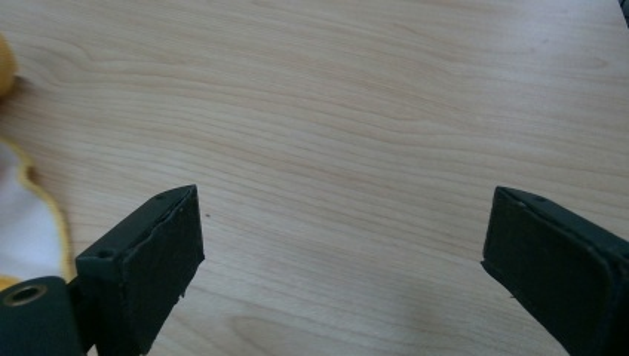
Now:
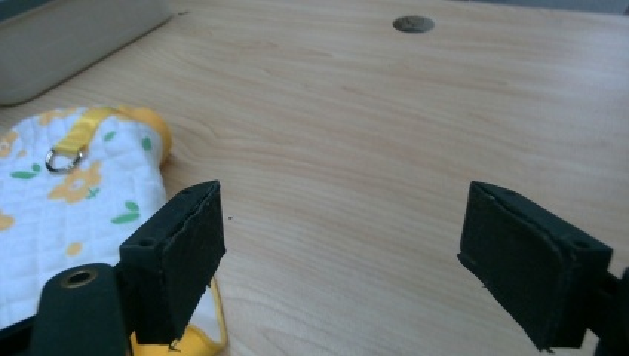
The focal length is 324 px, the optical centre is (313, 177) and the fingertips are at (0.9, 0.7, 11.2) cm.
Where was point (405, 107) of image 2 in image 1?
[323, 20]
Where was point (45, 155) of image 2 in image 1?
out of view
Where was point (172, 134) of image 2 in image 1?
[26, 58]
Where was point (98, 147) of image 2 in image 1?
out of view
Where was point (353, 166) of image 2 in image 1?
[257, 83]
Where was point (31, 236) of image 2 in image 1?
out of view
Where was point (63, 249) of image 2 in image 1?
out of view
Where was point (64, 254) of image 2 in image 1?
out of view
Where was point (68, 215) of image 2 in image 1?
out of view
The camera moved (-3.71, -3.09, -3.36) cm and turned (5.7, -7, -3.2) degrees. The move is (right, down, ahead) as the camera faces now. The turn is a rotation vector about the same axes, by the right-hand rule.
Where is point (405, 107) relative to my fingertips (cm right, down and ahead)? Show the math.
Match in image 1: (323, 20)
Lens distortion: small
With the camera's turn undone = (323, 20) rotated by (-5.7, 7, 3.2) degrees = (369, 58)
Disparity in y = 58 - 107 = -49 px
Pixels from centre = 58 - 177 = -119 px
Depth = (focal length * move down - pixels from centre * move ahead) / disparity = (324 * (-3.09) - (-119) * (-3.36)) / (-49) = (-1001.16 - 399.84) / (-49) = -1401 / (-49) = 28.6 cm
Right of the camera = (x - centre x) * depth / focal length = (405 - 313) * 28.6 / 324 = 8.1 cm
Down from the camera = (y - centre y) * depth / focal length = (107 - 177) * 28.6 / 324 = -6.2 cm
From the fingertips = (right, down, depth) - fingertips = (8.1, -6.2, 28.6) - (0.9, 0.7, 11.2) = (7.2, -6.9, 17.4) cm
Between the fingers? no
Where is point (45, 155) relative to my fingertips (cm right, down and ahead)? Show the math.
Match in image 1: out of view, so can't triangulate
Depth: about 19.8 cm
Right of the camera: about -16.6 cm
Down from the camera: about -1.4 cm
From the fingertips = (right, down, depth) - fingertips = (-16.6, -1.4, 19.8) - (0.9, 0.7, 11.2) = (-17.5, -2.1, 8.6) cm
Between the fingers? no
